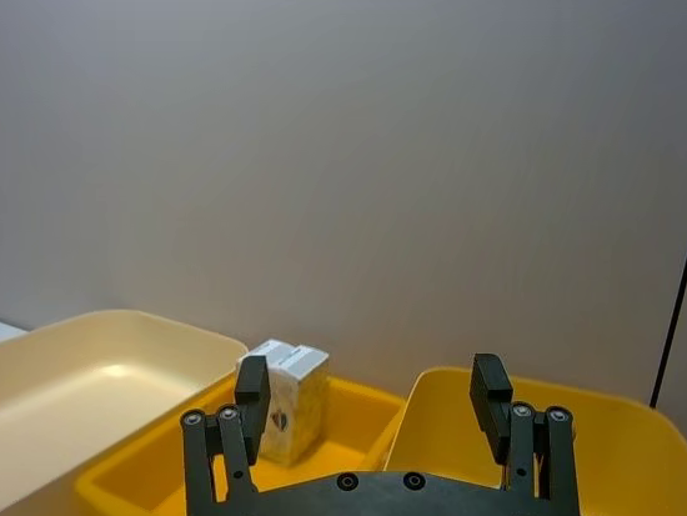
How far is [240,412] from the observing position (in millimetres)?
149

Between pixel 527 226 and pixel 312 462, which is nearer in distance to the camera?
pixel 527 226

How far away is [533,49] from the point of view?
0.392 m

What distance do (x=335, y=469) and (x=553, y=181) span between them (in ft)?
1.085

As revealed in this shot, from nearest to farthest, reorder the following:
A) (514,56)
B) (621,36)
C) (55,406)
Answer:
(621,36), (514,56), (55,406)

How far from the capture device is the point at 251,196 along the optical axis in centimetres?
52.9

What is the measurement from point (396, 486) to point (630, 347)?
1.201 ft

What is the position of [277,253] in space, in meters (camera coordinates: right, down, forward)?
(-0.071, -0.005, 0.531)

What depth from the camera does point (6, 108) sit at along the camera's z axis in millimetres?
652

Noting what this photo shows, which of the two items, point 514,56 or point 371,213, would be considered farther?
point 371,213

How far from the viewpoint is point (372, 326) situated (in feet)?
1.643

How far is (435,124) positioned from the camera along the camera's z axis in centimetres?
43.5

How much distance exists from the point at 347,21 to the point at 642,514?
48.9 cm

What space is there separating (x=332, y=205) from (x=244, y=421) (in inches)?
14.14

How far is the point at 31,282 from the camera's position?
0.713 m

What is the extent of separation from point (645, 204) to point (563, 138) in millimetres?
80

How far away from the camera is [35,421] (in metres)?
0.517

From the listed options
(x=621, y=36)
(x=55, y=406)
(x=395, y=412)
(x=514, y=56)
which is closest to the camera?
(x=621, y=36)

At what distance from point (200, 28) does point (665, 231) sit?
472 millimetres

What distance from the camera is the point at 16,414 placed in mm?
525

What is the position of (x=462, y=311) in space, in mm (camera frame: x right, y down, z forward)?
(111, 50, 459)

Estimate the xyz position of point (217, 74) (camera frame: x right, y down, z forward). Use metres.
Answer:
(-0.131, -0.191, 0.515)

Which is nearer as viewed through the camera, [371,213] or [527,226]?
[527,226]
